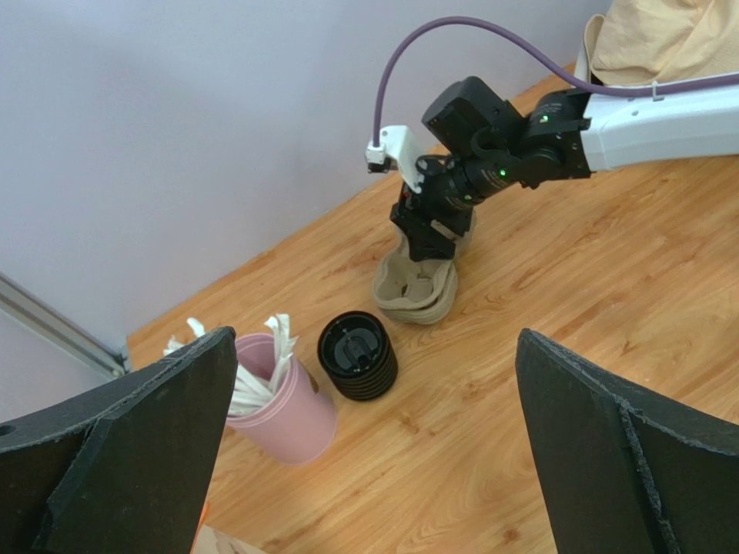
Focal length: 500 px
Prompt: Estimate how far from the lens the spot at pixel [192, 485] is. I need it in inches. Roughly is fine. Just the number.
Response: 5

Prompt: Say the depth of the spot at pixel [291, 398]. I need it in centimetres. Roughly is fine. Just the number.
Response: 55

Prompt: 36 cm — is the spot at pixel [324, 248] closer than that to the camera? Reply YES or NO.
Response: NO

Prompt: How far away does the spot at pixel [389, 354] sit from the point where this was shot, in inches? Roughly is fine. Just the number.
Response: 25

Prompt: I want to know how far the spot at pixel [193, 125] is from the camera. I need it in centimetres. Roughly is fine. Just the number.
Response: 69

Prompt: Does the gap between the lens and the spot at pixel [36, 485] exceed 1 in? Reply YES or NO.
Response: YES

